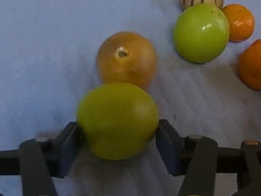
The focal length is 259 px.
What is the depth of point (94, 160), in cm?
15.9
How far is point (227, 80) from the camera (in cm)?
21.0
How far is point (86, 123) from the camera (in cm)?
13.6
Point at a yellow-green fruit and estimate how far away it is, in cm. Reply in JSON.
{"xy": [118, 121], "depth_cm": 13.0}
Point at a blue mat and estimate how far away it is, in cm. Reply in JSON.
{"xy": [19, 16], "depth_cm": 21.7}
